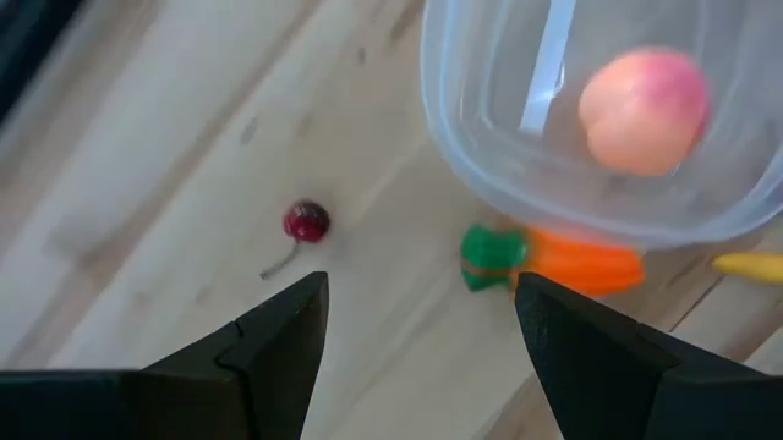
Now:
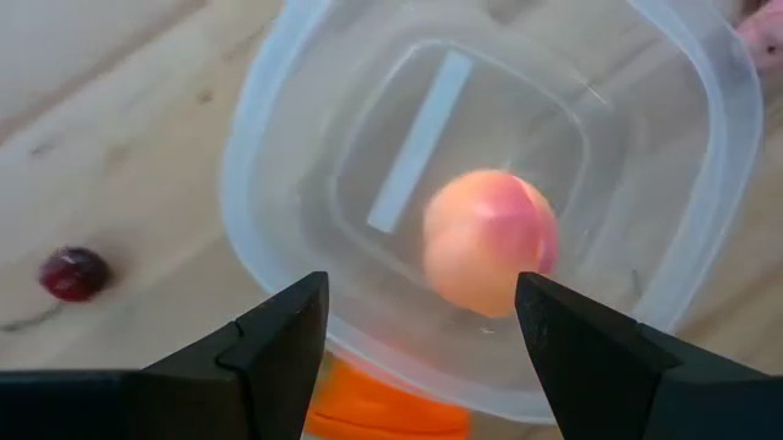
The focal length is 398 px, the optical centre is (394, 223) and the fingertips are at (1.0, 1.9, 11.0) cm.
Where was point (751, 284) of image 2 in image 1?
out of view
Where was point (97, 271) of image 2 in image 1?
[322, 217]
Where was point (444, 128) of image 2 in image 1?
[571, 28]
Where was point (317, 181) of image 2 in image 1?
[471, 102]
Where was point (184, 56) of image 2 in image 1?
[335, 25]
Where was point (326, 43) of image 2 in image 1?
out of view
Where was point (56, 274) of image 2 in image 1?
[296, 222]
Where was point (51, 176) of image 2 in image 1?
[260, 153]
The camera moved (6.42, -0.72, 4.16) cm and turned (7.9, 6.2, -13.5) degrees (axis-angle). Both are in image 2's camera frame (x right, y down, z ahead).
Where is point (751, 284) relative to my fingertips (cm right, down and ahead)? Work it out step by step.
Same point in image 1: out of view, so can't triangulate
Depth by eye ~ 19.3 cm
Right of the camera ~ 17.6 cm
Down from the camera ~ 3.0 cm
Offset = (right, down, depth) - fingertips = (17.6, 3.0, 19.3) - (1.0, 1.9, 11.0) = (16.6, 1.1, 8.3) cm
Between the fingers? no
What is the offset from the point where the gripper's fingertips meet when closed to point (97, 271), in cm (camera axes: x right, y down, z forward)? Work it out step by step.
Same point in image 1: (322, 217)
Lens distortion: small
Corrected for the turn = (322, 217) rotated by (-7.9, -6.2, 13.5) degrees = (273, 250)
Parallax in x = 273 - 97 = 176 px
Pixels from centre = 273 - 394 = -121 px
Depth = (focal length * move right - pixels from centre * move ahead) / parallax = (398 * 6.42 - (-121) * 4.16) / 176 = (2555.16 - (-503.36)) / 176 = 3058.52 / 176 = 17.4 cm
Right of the camera ~ -13.2 cm
Down from the camera ~ 2.1 cm
Offset = (right, down, depth) - fingertips = (-13.2, 2.1, 17.4) - (1.0, 1.9, 11.0) = (-14.2, 0.2, 6.4) cm
Between the fingers? no
